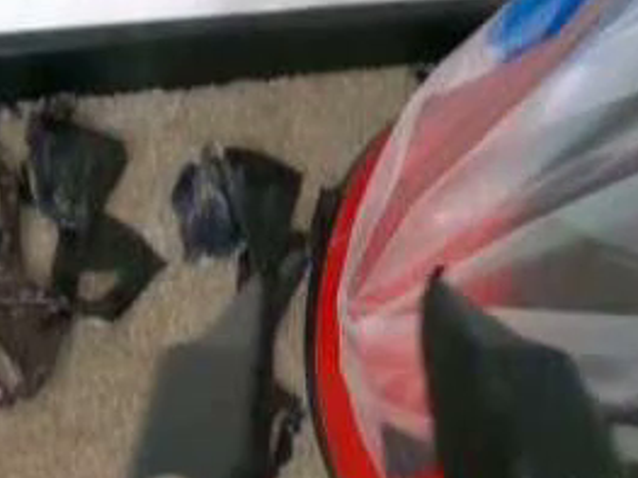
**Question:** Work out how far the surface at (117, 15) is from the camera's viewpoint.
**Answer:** Around 50.6 cm.

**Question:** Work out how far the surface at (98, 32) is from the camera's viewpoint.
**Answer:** Around 50.9 cm.

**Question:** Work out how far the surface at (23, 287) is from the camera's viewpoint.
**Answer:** Around 49.3 cm.

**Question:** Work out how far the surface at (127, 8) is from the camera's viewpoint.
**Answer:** Around 50.3 cm.

